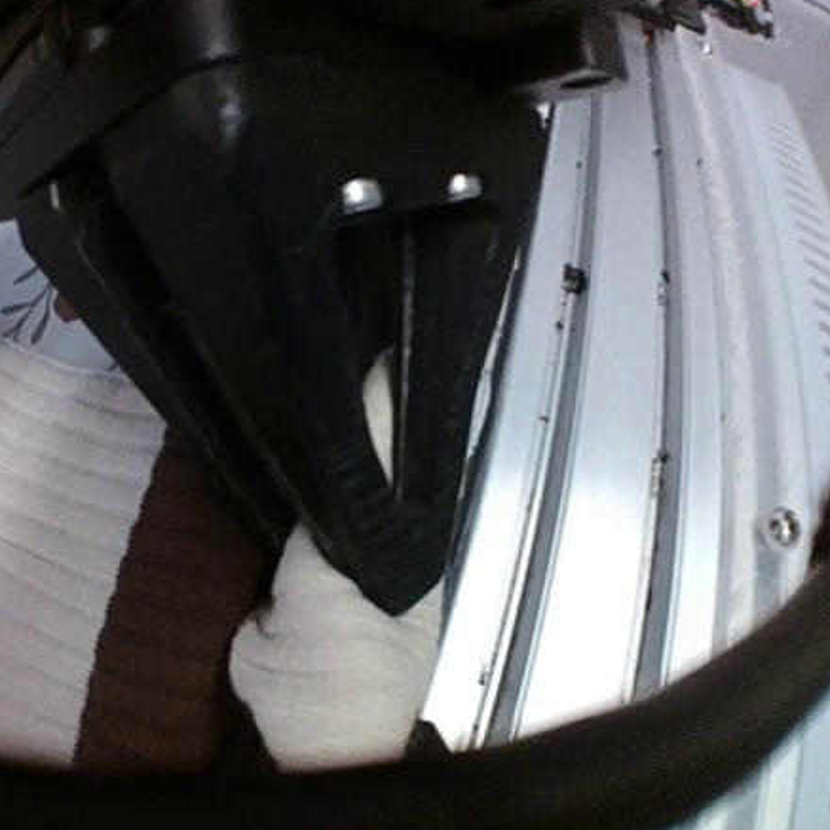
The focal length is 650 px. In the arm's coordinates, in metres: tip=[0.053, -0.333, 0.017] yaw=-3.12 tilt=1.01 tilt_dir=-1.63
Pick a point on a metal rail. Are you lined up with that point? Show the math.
Metal rail: at (633, 447)
Spot straight below the gripper: (336, 749)
Error right in the picture ≈ 0.069 m
Error up in the picture ≈ 0.064 m
Picture right, in the arm's axes = (cos(yaw), sin(yaw)) = (cos(-3.12), sin(-3.12)) = (-1.000, -0.022)
Picture up, in the arm's axes = (-sin(yaw), cos(yaw)) = (0.022, -1.000)
Move = error right · picture right + error up · picture up = 0.069 · (-1.000, -0.022) + 0.064 · (0.022, -1.000) = (-0.068, -0.066) m
Target = tip + move = (0.053, -0.333) + (-0.068, -0.066) = (-0.015, -0.399) m
Length of the move = √((-0.068)² + (-0.066)²) = 0.095 m
Lined up (within 0.02 m)? 0.095 ≥ 0.02, so no
